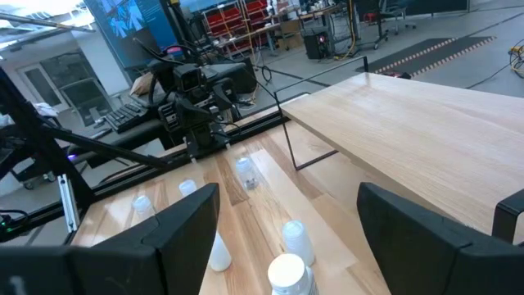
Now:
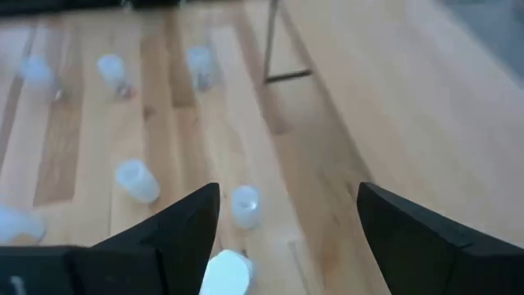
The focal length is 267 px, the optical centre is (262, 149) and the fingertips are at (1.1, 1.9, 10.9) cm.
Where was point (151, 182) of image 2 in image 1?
[224, 250]
